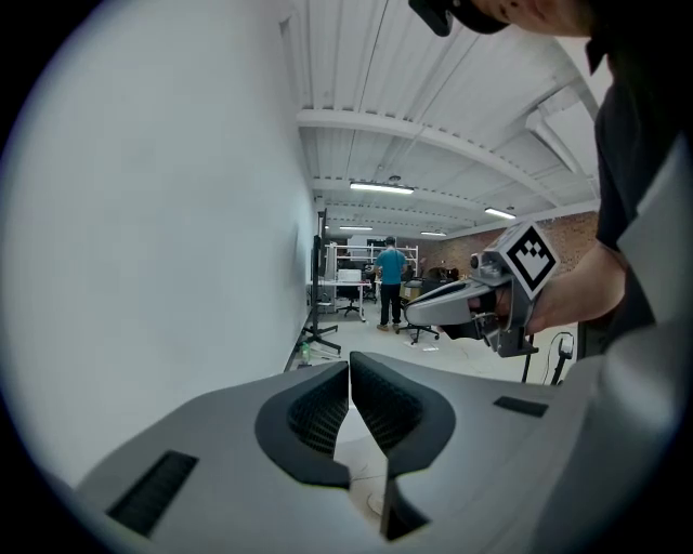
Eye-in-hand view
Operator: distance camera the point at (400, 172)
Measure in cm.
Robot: Looks like 259.4 centimeters.
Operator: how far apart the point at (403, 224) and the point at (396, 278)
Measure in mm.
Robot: Estimated: 2691 millimeters.
